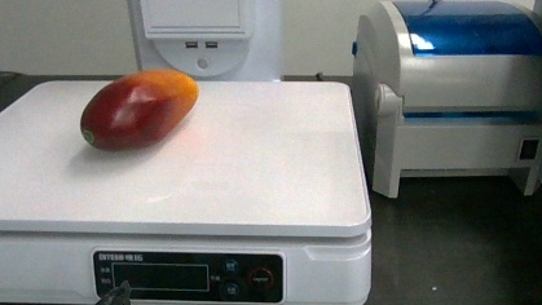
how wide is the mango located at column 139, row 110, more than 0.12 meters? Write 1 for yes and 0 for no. 0
